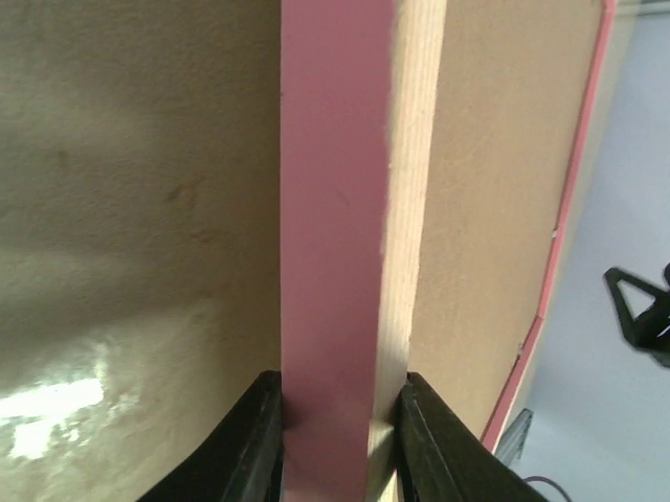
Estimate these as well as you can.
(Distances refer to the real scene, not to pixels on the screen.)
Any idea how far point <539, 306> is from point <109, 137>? 595 millimetres
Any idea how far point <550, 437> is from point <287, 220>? 868 millimetres
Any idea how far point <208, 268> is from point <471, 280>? 211 millimetres
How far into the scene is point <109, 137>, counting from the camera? 85 millimetres
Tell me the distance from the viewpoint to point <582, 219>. 710 millimetres
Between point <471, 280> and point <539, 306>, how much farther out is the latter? 288 millimetres
